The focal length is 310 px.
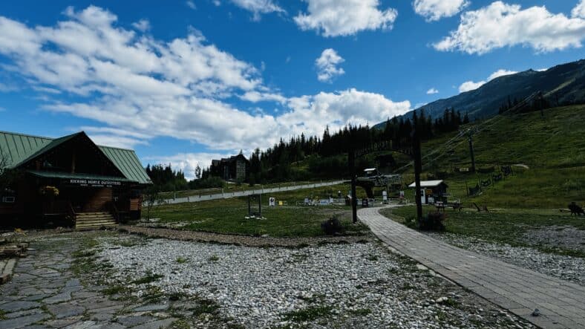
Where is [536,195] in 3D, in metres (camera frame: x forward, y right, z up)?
(42.17, 31.19, -4.07)

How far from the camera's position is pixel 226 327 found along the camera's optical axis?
514 centimetres

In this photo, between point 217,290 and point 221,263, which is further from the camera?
point 221,263

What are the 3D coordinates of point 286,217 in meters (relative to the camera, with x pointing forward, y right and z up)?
(25.79, -0.52, -4.36)

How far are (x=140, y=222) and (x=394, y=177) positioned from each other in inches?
2030

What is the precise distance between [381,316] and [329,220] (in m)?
10.9

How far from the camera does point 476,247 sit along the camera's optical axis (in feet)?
39.8

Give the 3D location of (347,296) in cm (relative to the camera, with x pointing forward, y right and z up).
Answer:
(666, 114, -277)

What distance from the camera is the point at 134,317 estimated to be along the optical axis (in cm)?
562

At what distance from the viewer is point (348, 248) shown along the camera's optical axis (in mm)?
12610

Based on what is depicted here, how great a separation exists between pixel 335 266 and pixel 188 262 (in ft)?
16.1

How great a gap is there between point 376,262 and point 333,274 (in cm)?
205

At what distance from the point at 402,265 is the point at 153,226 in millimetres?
19128

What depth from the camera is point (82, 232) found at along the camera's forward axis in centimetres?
2167

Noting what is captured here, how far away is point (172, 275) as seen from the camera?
8.69 meters

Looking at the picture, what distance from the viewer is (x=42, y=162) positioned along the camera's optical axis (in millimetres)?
24562

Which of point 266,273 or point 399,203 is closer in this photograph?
point 266,273

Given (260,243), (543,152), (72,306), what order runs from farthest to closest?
1. (543,152)
2. (260,243)
3. (72,306)

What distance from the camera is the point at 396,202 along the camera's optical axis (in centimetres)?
4761

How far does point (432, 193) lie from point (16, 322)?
154ft

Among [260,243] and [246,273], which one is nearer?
[246,273]

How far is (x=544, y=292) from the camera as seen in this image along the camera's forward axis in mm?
6712

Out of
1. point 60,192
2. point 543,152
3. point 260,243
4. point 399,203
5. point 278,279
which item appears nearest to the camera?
point 278,279
